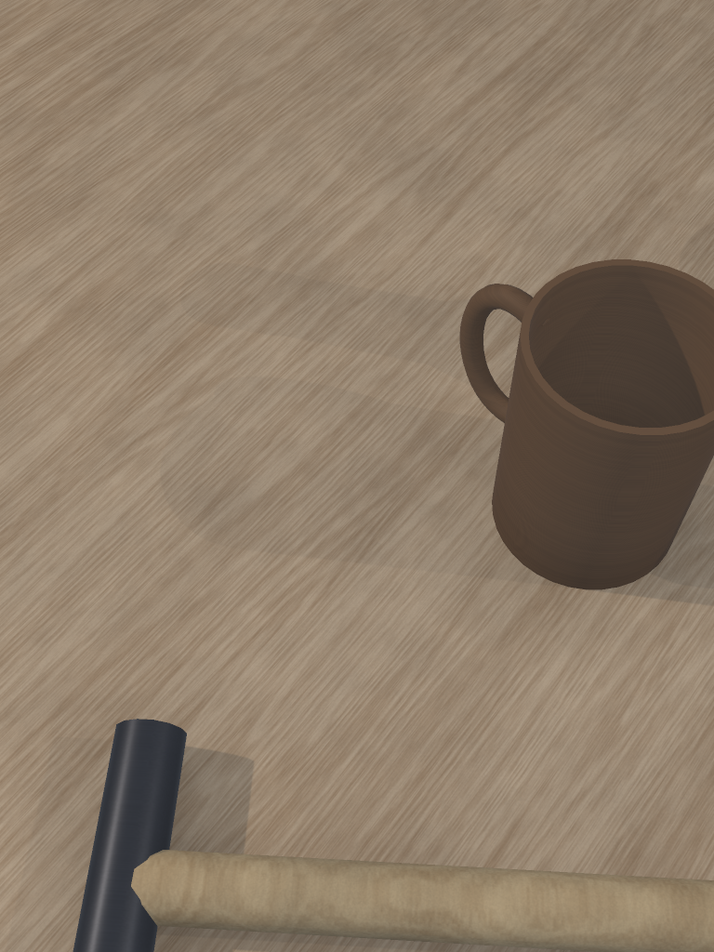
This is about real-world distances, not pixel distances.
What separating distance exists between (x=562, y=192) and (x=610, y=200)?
0.085ft

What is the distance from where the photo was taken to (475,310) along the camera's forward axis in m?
0.416

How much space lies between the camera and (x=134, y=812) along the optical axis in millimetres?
362

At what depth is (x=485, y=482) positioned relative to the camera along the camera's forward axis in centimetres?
46.5

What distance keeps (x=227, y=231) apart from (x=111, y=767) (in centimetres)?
29.7

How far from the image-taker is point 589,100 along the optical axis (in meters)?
0.610

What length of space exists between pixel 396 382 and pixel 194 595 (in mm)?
142

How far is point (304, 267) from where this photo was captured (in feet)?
1.772

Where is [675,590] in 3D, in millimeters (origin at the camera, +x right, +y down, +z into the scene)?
(133, 48, 434)

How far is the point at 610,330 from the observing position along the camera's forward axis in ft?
1.359

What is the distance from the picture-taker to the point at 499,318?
518mm

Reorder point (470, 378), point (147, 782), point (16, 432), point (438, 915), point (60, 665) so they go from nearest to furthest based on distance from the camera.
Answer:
point (438, 915), point (147, 782), point (60, 665), point (470, 378), point (16, 432)

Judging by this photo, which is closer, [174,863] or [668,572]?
[174,863]

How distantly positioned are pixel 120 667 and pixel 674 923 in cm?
22.6

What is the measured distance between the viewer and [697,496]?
45.9cm

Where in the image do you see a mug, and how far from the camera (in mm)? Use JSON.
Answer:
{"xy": [613, 368], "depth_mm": 433}

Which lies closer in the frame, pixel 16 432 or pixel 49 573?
pixel 49 573

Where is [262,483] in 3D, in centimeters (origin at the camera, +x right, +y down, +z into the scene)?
(-4.2, 0.4, 46.7)
